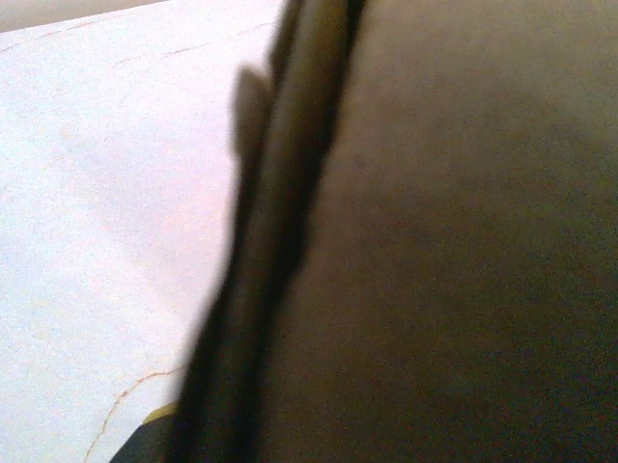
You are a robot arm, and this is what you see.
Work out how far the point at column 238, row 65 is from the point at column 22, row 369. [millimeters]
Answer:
The real-world distance between the point at column 238, row 65 and the point at column 22, row 369 is approximately 215 mm.
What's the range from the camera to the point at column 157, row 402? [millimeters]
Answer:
Measured from the camera, the point at column 157, row 402 is 155 mm away.
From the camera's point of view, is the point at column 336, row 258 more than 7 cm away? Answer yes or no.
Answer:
Yes.
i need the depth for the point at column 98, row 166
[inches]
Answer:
The point at column 98, row 166 is at a depth of 8.6 in.
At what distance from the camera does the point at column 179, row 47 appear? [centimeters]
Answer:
Seen from the camera, the point at column 179, row 47 lies at a depth of 27.3 cm.
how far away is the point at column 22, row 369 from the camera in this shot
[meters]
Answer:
The point at column 22, row 369 sits 0.163 m from the camera.
